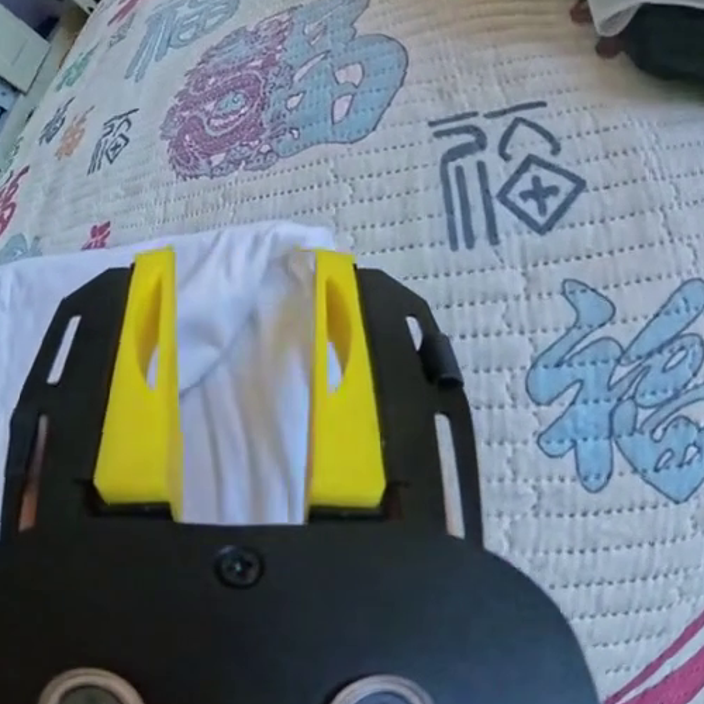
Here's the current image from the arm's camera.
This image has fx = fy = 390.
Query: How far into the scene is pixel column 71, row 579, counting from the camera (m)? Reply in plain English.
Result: From the lens, pixel column 71, row 579 is about 0.042 m away.
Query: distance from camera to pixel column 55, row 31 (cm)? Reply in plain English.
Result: The distance between the lens and pixel column 55, row 31 is 133.7 cm.
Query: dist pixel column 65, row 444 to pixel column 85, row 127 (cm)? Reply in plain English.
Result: The actual distance between pixel column 65, row 444 and pixel column 85, row 127 is close to 40.2 cm.
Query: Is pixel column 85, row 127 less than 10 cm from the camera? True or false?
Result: False
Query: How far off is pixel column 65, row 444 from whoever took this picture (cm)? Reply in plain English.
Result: From the lens, pixel column 65, row 444 is about 5.9 cm away.
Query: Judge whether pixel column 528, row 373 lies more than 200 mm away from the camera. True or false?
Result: False
